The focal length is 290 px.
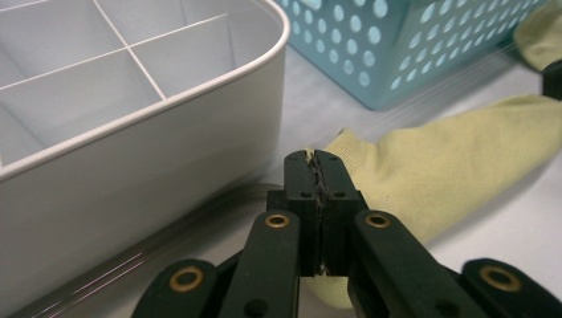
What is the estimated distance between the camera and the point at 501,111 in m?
0.157

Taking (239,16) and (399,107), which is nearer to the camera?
(239,16)

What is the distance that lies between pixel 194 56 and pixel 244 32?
0.112ft

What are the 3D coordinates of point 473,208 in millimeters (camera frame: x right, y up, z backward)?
(99, -26, -147)

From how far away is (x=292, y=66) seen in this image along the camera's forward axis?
22.9 centimetres

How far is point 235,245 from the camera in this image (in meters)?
0.142

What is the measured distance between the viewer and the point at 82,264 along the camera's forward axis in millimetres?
123

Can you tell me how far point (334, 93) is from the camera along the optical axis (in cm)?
21.1

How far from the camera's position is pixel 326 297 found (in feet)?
0.333

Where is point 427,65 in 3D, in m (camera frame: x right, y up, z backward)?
(0.099, 0.064, -0.194)

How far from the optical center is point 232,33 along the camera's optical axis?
0.175 metres

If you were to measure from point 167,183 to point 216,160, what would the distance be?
0.023m

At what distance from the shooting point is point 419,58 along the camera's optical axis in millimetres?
180

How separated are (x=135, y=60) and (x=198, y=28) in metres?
0.042

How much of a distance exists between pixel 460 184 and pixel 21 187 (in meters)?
0.177

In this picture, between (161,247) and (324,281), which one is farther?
(161,247)

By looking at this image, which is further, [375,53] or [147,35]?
[147,35]
